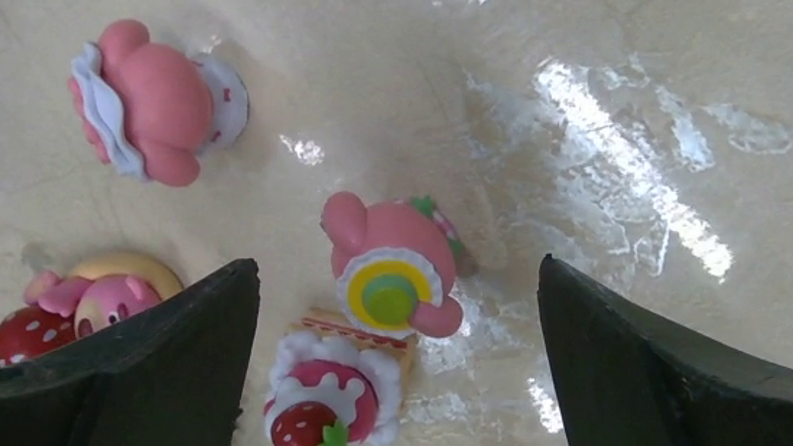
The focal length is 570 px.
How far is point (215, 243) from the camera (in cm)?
24.3
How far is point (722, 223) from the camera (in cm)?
20.5
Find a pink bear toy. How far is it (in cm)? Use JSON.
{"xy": [153, 106], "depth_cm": 18.2}
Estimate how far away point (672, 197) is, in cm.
20.6
